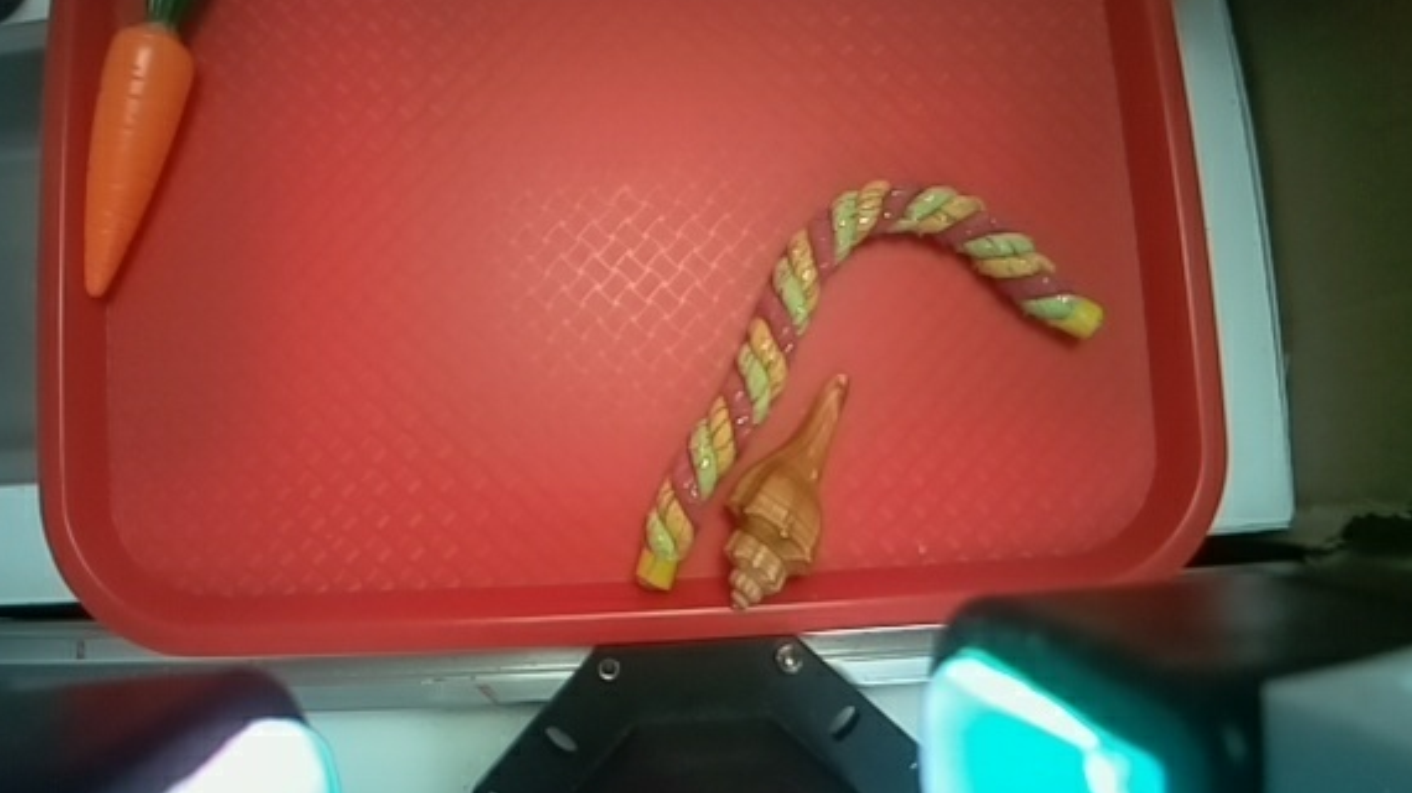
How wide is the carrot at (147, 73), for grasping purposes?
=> 2.5 cm
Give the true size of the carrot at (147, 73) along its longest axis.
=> 9.6 cm
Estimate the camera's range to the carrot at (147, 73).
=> 27.3 cm
